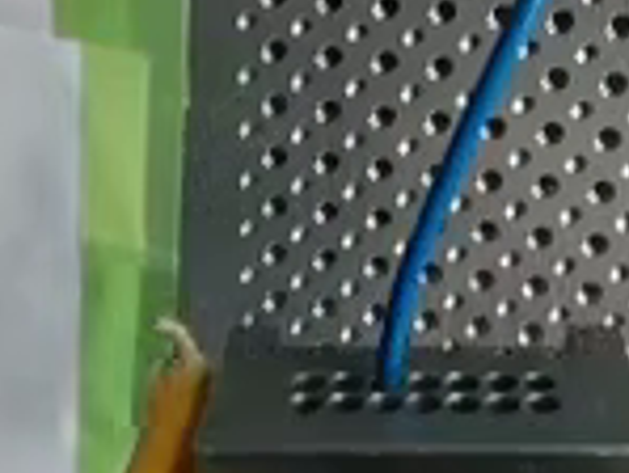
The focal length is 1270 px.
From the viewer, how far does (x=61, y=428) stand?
21.80 inches

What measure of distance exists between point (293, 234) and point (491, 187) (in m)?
0.079

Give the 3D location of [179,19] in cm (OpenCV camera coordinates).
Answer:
(-4.8, -7.8, 45.7)

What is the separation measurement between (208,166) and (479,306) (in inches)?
4.50

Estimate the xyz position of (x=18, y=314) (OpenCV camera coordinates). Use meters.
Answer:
(-0.121, 0.032, 0.535)

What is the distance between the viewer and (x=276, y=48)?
45.6 cm

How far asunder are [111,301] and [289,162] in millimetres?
100

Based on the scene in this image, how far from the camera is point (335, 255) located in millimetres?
483

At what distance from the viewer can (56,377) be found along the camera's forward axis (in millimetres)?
543

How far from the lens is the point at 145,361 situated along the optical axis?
0.526m

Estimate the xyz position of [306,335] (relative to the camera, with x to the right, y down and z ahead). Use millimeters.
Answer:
(-3, 39, 501)

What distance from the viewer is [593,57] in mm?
428

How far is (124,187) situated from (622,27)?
19.7 centimetres

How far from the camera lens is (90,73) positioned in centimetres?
47.6

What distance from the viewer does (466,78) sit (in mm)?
440

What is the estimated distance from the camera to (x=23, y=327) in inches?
21.15
